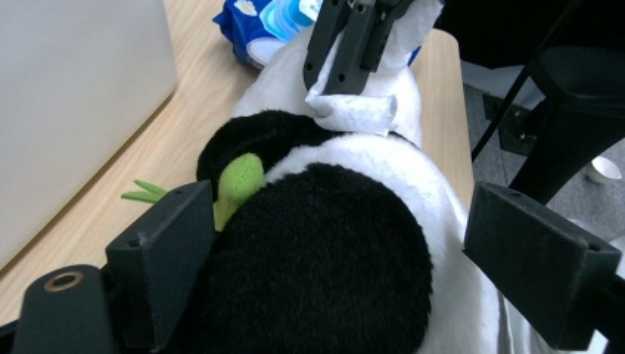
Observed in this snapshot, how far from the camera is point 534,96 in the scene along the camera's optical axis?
1373mm

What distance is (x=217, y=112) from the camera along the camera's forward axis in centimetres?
29.8

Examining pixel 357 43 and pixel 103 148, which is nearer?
pixel 357 43

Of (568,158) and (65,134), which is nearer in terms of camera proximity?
(65,134)

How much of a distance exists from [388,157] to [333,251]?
0.042m

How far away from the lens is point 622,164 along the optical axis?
4.302ft

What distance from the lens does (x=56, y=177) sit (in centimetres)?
20.2

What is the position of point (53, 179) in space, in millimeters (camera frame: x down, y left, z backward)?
(1, 164, -201)

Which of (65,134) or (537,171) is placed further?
(537,171)

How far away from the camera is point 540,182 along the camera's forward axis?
0.446m

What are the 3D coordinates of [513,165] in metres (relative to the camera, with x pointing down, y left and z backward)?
(-0.044, -0.784, -1.240)

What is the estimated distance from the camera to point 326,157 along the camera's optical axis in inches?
4.71

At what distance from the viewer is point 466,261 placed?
3.80 inches

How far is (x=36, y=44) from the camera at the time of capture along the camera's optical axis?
0.159 metres

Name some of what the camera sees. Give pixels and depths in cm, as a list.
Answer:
- wipe (354, 111): 12.2 cm

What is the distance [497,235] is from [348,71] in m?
0.083

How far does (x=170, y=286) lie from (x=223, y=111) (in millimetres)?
251
